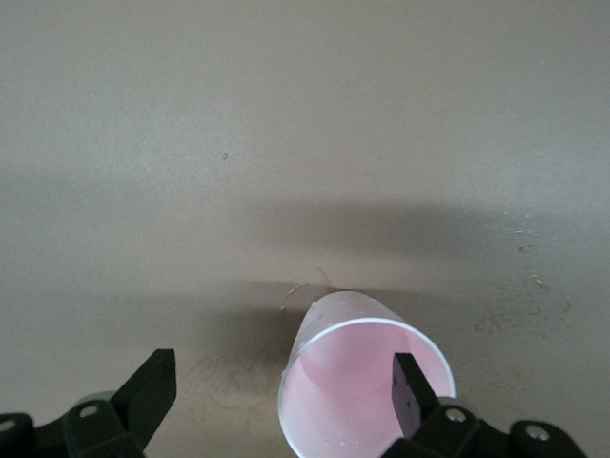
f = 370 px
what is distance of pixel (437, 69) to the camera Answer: 22.3 cm.
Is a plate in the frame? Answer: No.
